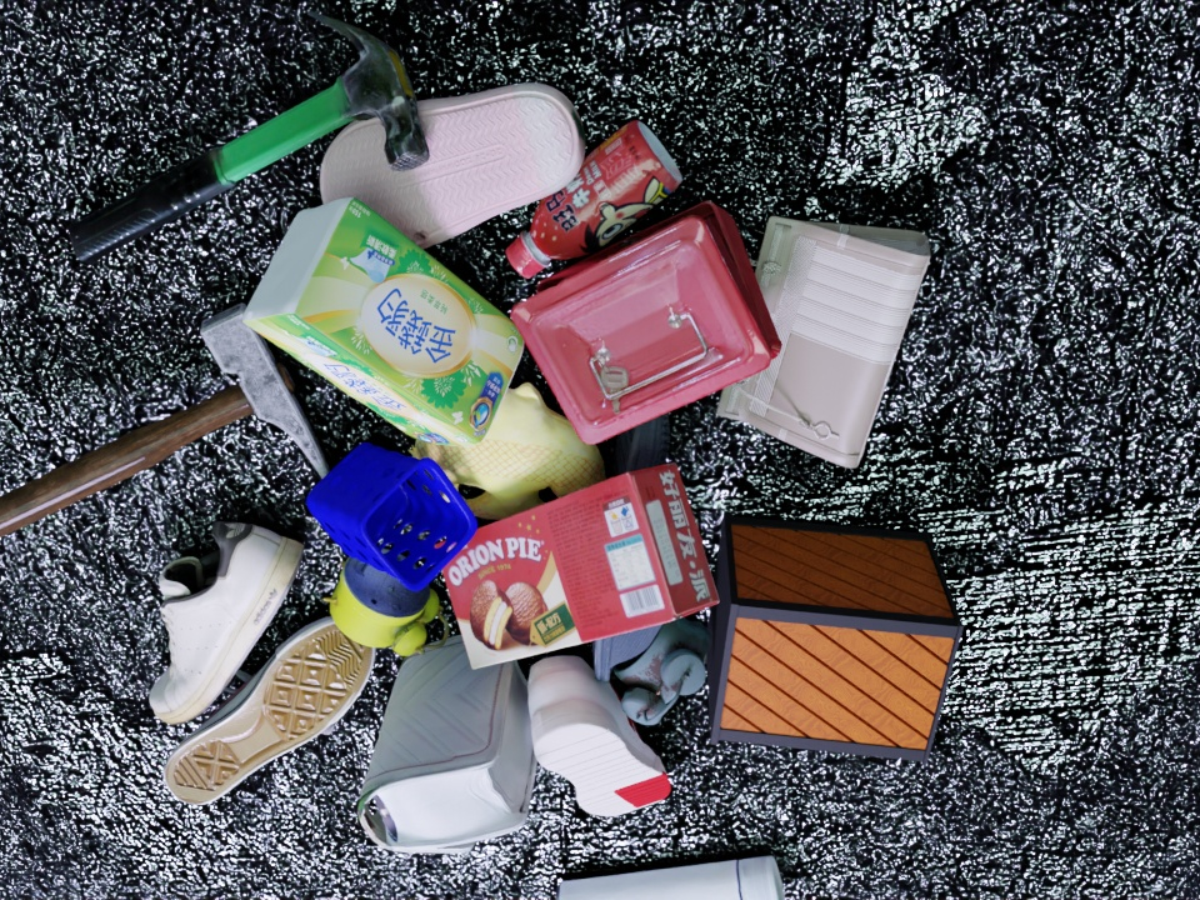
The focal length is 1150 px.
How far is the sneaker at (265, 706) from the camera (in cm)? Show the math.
Edge pixels: (187, 802), (352, 641)
True span across the line of sight ≈ 22.3 cm
Span in the image = √((352 - 187)² + (802 - 641)²) = 231 px
Distance = focal length · true span / span in the image = 1150 · 22.3 / 231 = 111.0 cm
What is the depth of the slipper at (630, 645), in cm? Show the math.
Edge pixels: (643, 424), (623, 663)
True span across the line of sight ≈ 20.3 cm
Span in the image = √((643 - 623)² + (663 - 424)²) = 240 px
Distance = focal length · true span / span in the image = 1150 · 20.3 / 240 = 97.3 cm
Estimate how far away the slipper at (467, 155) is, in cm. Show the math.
Edge pixels: (321, 199), (578, 119)
True span across the line of sight ≈ 20.0 cm
Span in the image = √((578 - 321)² + (199 - 119)²) = 269 px
Distance = focal length · true span / span in the image = 1150 · 20.0 / 269 = 85.5 cm
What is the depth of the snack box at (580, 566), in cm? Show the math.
Edge pixels: (452, 611), (700, 532)
True span across the line of sight ≈ 20.8 cm
Span in the image = √((700 - 452)² + (611 - 532)²) = 260 px
Distance = focal length · true span / span in the image = 1150 · 20.8 / 260 = 92.0 cm
